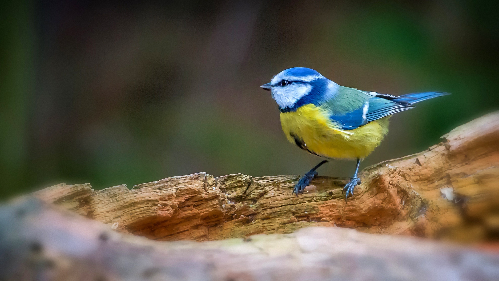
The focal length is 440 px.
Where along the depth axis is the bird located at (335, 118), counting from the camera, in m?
The camera is 0.259 metres from the bird located at (335, 118).
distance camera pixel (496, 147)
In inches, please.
The camera is 9.2 inches from pixel (496, 147).
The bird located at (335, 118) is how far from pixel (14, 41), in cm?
I get 18.6 centimetres.
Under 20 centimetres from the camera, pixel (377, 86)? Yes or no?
no
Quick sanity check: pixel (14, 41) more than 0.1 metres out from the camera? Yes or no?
yes
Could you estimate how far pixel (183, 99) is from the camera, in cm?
The depth is 33.3 centimetres.
